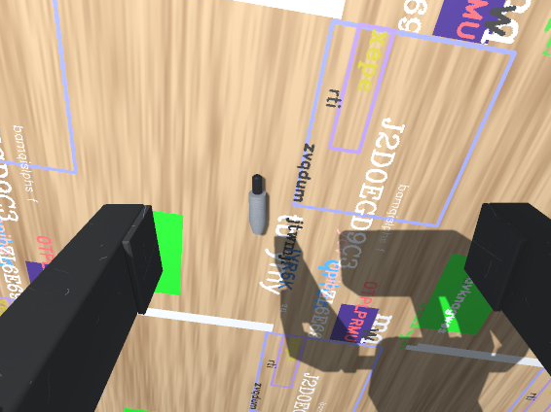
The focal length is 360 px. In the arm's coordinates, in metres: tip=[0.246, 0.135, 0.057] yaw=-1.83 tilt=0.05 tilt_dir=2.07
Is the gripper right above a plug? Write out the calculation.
Plug: pixel (257, 205)
Going straight down, the gripper lands at: (301, 106)
Offset right in the image ≈ -0.022 m
Offset up in the image ≈ -0.053 m
Image right, in the arm's axes = (cos(yaw), sin(yaw)) = (cos(-1.83), sin(-1.83)) = (-0.256, -0.967)
Image up, in the arm's axes = (-sin(yaw), cos(yaw)) = (0.967, -0.256)
Move = offset right × image right + offset up × image up = -0.022 × (-0.256, -0.967) + (-0.053) × (0.967, -0.256) = (-0.046, 0.035) m
Target = tip + move = (0.246, 0.135) + (-0.046, 0.035) = (0.200, 0.170) m
Distance to move = √((-0.046)² + 0.035²) = 0.058 m
Lined up (within 0.02 m)? 0.058 ≥ 0.02, so no
